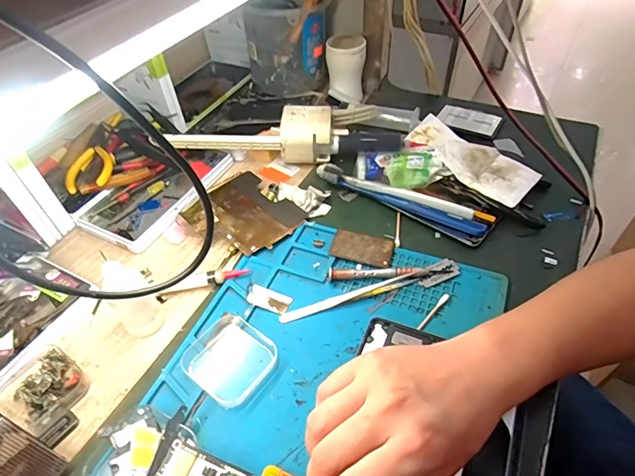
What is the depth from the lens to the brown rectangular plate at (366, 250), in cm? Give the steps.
Edge pixels: (331, 242), (392, 255)
True span across the line of sight ≈ 6.3 cm
Span in the image = √((392 - 331)² + (255 - 242)²) = 62 px
Focal length ≈ 420 px
Distance from the camera = focal length · true span / span in the image = 420 · 6.3 / 62 = 42.7 cm
